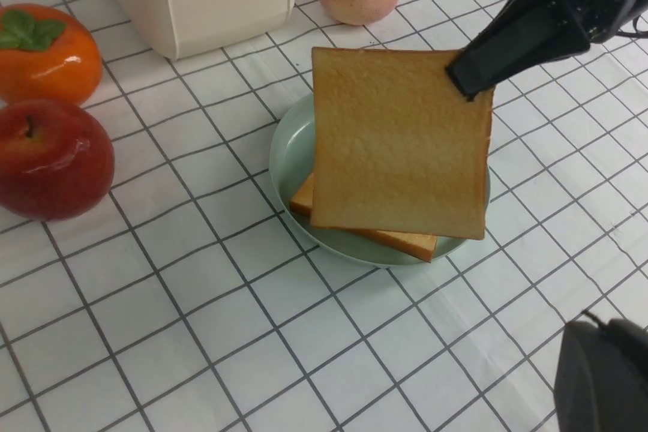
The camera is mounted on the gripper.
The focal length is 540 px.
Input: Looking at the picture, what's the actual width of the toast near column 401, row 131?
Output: About 0.105 m.
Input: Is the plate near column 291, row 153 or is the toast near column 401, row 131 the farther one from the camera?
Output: The plate.
